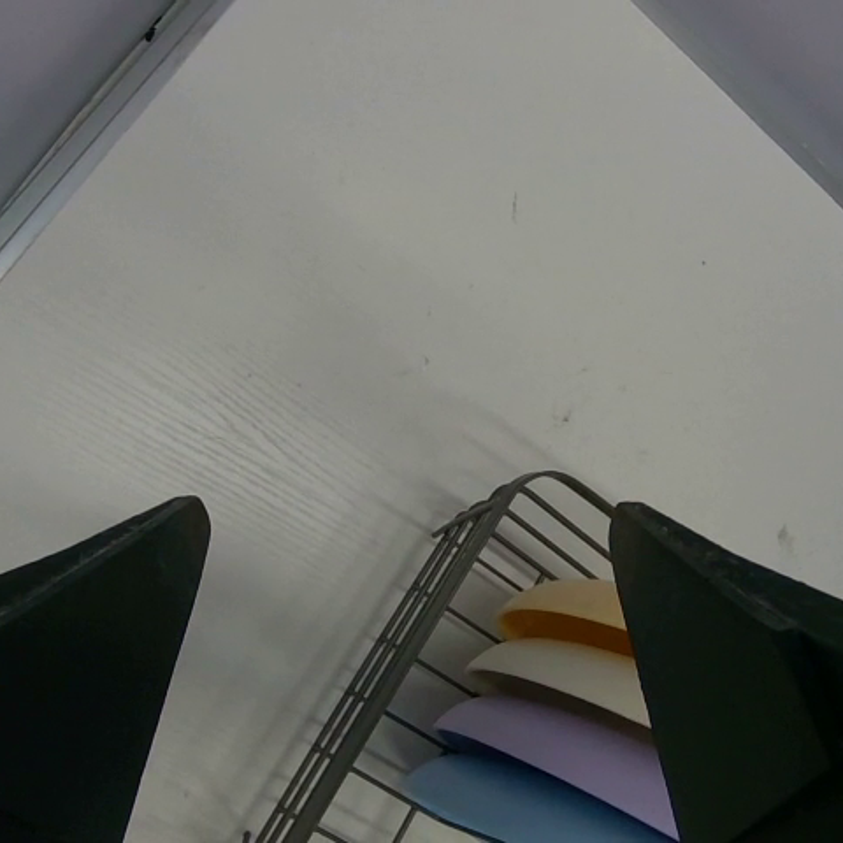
Depth from the camera, the dish rack near [540, 531] as reference: is the blue plate near [497, 798] farther or closer?
=> closer
To reach the dish rack near [540, 531] in this image, which way should the purple plate near [606, 763] go vertically?
=> up
The dish rack near [540, 531] won't move. To reach it, does the blue plate near [497, 798] go up or down in the image?
=> up
quick one: does the dish rack near [540, 531] have to move left or right to line up with the gripper?
=> left
